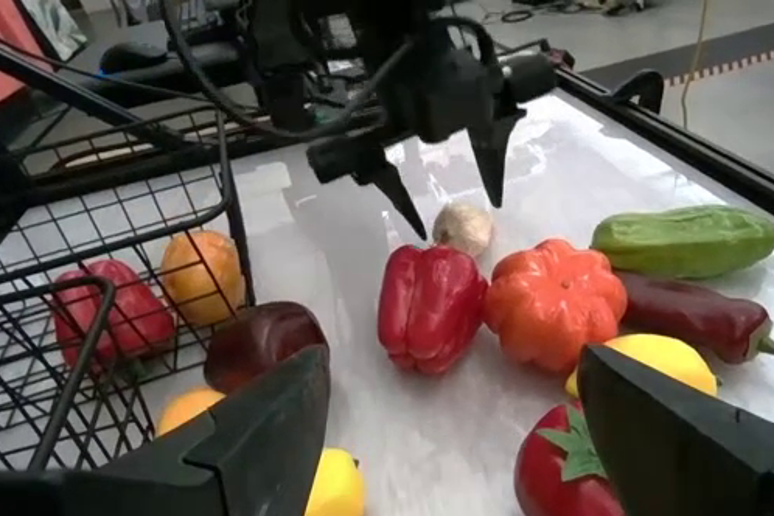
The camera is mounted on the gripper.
Question: To get the small red tomato at pixel column 568, row 502 more centred, should the arm rotate the camera a bit right?
Answer: Yes.

Question: Compared with the small red tomato at pixel column 568, row 502, does the red pepper at pixel column 429, row 313 need the focus ring turned more toward infinity?
Answer: Yes.

Question: Suppose a laser rangefinder on the camera measures both. Which reflection returns later, the red pepper at pixel column 429, row 313 or the small red tomato at pixel column 568, row 502?
Answer: The red pepper.

Question: If the small red tomato at pixel column 568, row 502 and the red pepper at pixel column 429, row 313 exchange spots in this image, where does the small red tomato at pixel column 568, row 502 sit relative to the red pepper at pixel column 429, row 313, left or right?
Answer: Left.

Question: Which side of the red pepper at pixel column 429, row 313 is the midpoint between the yellow lemon at pixel column 658, row 350 and the red pepper at pixel column 429, row 313, left or right?
Answer: Right.

